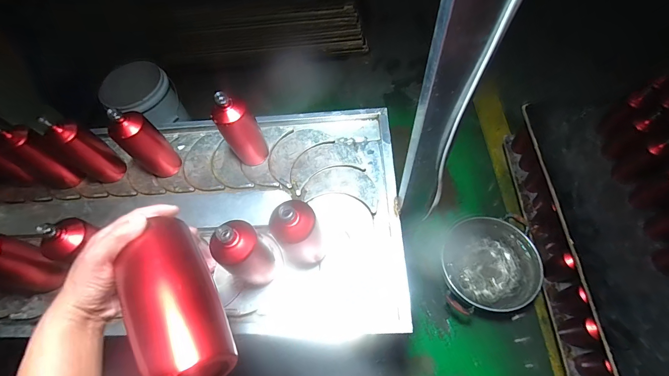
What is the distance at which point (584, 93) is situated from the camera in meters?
1.17

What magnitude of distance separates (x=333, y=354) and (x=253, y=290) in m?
0.69

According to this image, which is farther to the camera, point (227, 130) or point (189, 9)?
point (189, 9)

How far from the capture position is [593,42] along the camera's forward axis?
109.9 cm

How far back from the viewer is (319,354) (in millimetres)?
1201

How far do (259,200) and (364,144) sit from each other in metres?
0.30

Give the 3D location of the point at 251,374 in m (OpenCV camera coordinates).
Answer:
(-0.316, 0.707, 1.224)

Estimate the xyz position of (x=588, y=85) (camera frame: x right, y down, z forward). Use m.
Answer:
(0.903, -0.365, 1.145)

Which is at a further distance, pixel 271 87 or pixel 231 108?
pixel 271 87

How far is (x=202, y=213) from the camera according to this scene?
741 millimetres

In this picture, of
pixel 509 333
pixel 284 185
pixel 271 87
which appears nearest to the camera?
pixel 284 185

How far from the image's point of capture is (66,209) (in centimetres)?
78.0

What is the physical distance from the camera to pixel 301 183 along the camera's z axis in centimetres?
77.4

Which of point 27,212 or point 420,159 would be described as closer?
point 420,159

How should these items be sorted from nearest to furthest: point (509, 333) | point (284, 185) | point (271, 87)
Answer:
point (284, 185) → point (509, 333) → point (271, 87)

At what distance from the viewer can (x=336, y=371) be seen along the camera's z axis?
3.891 ft

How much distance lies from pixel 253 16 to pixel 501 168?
148.1 centimetres

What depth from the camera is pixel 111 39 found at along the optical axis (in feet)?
5.09

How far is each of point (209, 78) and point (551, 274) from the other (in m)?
1.90

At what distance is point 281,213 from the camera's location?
517 mm

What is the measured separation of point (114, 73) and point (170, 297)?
1540mm

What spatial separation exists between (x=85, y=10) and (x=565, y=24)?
198.7 centimetres

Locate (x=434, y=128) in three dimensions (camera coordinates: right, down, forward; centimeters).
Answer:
(14.0, -8.3, 44.9)
